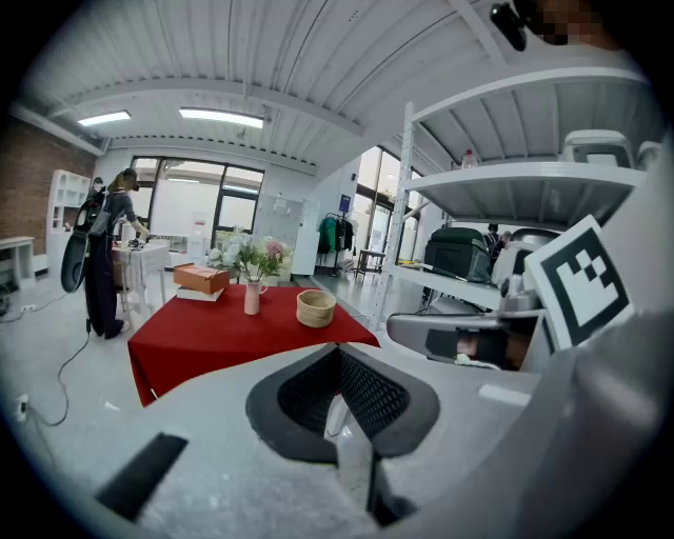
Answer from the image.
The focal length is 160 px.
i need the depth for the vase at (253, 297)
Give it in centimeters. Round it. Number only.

55

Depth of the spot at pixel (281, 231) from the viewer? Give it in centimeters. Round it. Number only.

311

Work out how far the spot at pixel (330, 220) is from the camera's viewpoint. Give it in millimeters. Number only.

3684

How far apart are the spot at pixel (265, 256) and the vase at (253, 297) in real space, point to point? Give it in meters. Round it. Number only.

0.17

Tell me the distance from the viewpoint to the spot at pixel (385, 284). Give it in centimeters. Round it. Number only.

74

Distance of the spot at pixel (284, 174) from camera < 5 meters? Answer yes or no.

Yes.

